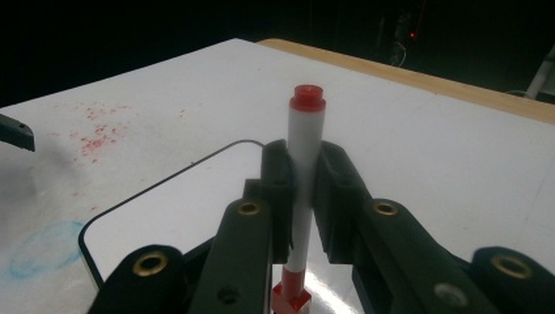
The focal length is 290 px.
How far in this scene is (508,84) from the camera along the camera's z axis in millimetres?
1335

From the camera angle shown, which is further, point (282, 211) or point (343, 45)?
point (343, 45)

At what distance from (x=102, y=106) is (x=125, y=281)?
37.3 centimetres

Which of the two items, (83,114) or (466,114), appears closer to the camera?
(466,114)

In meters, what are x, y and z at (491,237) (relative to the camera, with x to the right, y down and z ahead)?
(0.138, 0.052, 0.182)

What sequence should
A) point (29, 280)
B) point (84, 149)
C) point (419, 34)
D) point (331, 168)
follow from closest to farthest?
point (331, 168), point (29, 280), point (84, 149), point (419, 34)

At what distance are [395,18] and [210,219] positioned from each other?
1803 mm

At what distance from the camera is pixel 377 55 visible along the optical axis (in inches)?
63.45

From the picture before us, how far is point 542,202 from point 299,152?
0.717 feet

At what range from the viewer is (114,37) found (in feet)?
2.546

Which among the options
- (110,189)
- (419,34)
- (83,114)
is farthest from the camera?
(419,34)

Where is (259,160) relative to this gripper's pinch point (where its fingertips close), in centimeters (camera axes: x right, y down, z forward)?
(-2.4, -0.3, 14.0)

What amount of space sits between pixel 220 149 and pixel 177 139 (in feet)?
0.187

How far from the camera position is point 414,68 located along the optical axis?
1758 mm

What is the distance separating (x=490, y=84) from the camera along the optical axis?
1408mm

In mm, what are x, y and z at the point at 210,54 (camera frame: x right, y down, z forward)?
(-119, -182, 503)

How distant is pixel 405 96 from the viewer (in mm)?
342

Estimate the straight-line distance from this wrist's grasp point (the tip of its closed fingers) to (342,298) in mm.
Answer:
84

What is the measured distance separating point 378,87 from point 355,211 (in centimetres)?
32.7

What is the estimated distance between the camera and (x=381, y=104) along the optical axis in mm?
329

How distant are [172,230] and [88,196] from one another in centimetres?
9.2

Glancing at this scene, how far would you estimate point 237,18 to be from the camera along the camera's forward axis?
3.782 ft

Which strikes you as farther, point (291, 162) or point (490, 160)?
point (490, 160)

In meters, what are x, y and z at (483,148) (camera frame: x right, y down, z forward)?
(0.186, -0.007, 0.255)

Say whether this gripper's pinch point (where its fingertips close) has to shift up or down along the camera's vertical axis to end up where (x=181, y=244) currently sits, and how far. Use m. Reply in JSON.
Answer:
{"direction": "down", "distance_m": 0.051}

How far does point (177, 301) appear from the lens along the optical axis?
0.055 metres

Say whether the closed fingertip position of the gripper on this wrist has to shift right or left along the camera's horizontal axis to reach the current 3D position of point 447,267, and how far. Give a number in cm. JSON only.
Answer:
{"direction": "right", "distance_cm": 2.2}
